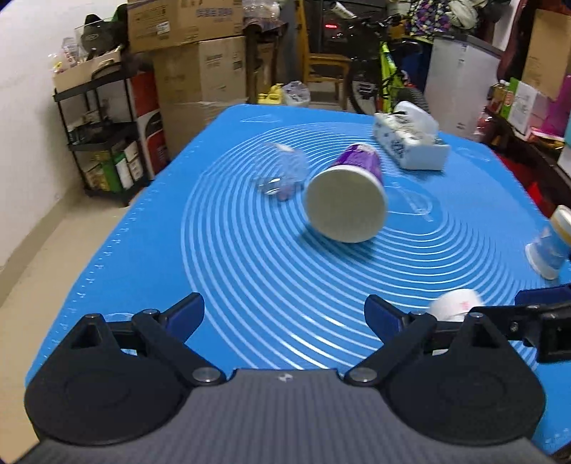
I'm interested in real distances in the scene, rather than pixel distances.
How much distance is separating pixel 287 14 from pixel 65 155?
1.77 metres

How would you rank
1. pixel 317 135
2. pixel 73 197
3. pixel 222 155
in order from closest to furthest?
pixel 222 155 → pixel 317 135 → pixel 73 197

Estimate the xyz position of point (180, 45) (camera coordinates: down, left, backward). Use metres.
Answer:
(-0.654, 0.367, -0.700)

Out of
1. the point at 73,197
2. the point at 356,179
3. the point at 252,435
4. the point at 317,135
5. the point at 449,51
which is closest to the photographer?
the point at 252,435

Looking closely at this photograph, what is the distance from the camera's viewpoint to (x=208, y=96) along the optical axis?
36.76 inches

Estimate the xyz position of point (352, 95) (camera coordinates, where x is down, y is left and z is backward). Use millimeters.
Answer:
(-1001, -475, -1702)

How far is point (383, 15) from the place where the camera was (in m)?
1.08

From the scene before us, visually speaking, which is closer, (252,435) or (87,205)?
(252,435)

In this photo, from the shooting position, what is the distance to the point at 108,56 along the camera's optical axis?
2.143ft

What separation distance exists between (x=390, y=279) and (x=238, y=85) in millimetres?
1202

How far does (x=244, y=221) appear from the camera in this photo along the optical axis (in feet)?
0.95

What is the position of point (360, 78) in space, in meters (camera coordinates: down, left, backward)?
(-1.009, -0.482, -1.471)

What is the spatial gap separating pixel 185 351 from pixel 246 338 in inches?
5.27

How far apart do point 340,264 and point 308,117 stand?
40.0cm

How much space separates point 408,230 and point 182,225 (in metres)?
0.26

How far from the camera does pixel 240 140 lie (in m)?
0.44

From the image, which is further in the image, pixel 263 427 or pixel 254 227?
pixel 254 227

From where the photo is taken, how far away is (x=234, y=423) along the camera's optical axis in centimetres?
4.3

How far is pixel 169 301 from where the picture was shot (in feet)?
0.70

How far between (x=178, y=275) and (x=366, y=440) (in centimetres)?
22.8

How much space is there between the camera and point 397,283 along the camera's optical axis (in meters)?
0.23

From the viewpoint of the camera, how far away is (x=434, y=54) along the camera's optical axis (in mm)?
1374
